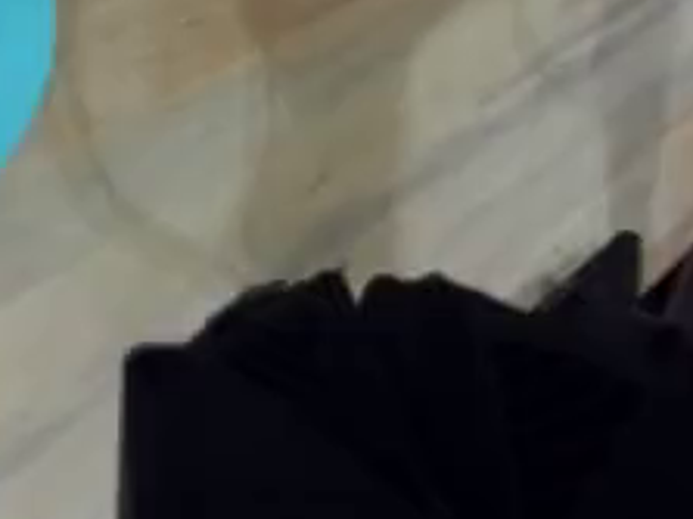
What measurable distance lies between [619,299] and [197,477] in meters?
0.701

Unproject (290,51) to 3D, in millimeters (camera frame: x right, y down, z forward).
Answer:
(-24, -89, 487)

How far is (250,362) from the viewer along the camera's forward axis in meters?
0.169

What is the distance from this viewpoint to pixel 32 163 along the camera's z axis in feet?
1.264

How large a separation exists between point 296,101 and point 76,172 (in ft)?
0.416

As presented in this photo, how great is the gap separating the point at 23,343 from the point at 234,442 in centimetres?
27.2

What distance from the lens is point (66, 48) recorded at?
384mm

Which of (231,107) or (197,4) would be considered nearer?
(197,4)

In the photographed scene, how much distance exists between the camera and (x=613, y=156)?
0.782 meters

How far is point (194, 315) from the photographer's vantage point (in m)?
0.479

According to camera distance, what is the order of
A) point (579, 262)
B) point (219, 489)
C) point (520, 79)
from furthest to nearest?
point (579, 262)
point (520, 79)
point (219, 489)

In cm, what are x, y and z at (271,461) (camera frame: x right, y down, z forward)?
(-1.0, 2.6, 14.9)

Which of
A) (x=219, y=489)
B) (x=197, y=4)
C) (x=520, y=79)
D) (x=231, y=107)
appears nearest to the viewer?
(x=219, y=489)

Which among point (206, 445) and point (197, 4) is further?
point (197, 4)

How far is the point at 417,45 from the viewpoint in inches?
22.22

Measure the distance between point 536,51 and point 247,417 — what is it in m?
0.536

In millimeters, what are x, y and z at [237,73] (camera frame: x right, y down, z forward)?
(-44, -76, 462)

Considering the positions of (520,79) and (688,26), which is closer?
(520,79)

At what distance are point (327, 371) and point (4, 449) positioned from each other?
272 millimetres

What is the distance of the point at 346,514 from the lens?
14.3 centimetres

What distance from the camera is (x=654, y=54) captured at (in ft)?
2.592

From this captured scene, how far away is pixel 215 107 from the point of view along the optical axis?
457 millimetres

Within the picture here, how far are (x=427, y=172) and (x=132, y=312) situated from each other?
21.0 centimetres
